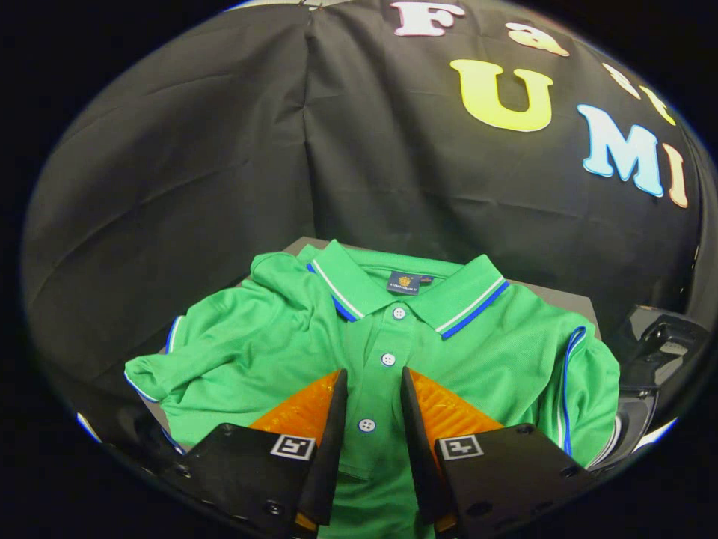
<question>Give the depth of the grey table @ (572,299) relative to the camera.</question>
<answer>191 mm</answer>
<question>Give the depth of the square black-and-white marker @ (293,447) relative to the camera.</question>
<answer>56 mm</answer>
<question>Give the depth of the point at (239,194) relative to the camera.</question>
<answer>576 mm</answer>
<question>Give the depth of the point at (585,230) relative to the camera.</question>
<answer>516 mm</answer>
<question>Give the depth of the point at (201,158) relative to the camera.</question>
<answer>457 mm</answer>
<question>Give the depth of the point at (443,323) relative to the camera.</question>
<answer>177 mm</answer>
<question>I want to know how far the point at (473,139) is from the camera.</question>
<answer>562 mm</answer>
